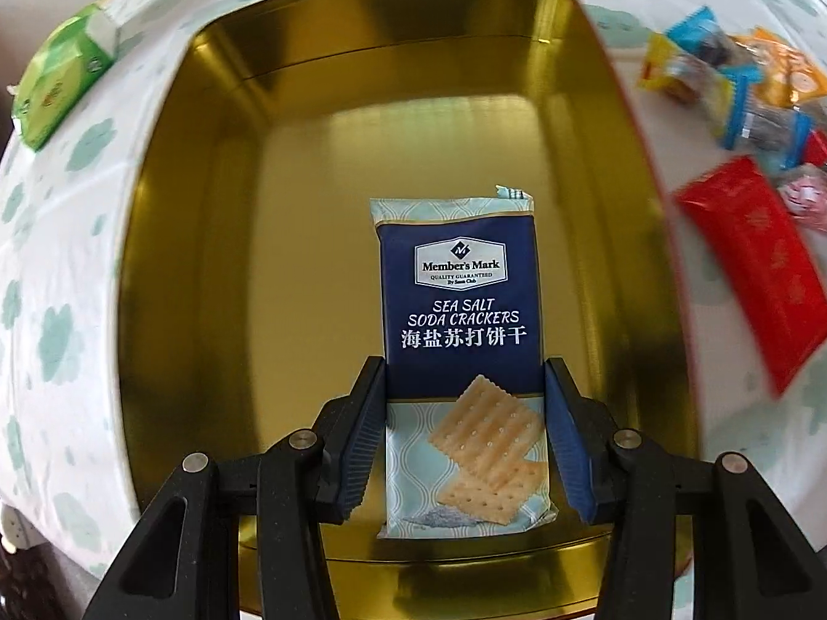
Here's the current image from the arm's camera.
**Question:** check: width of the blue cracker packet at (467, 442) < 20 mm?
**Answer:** no

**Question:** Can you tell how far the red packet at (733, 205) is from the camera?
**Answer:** 137 mm

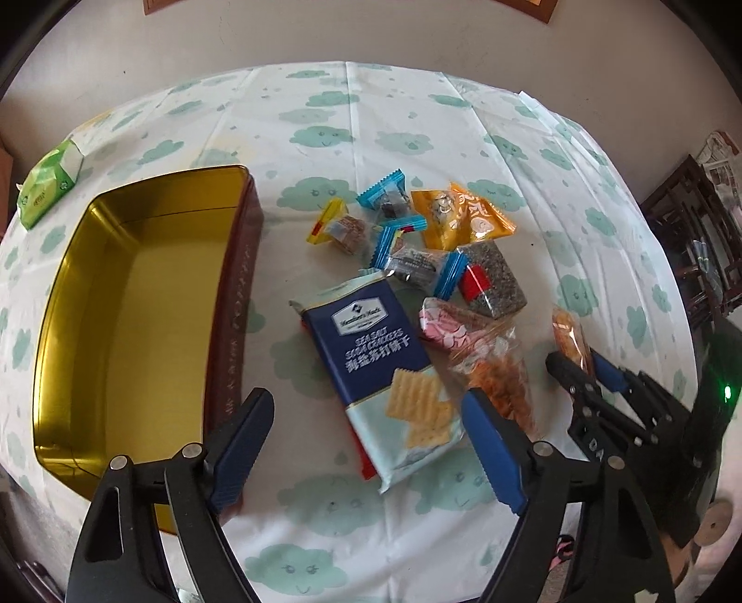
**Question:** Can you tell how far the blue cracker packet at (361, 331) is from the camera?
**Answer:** 158 mm

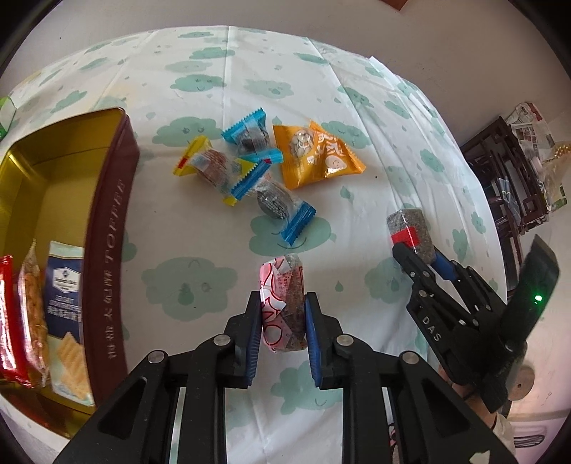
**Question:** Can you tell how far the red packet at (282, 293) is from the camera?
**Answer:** 105 mm

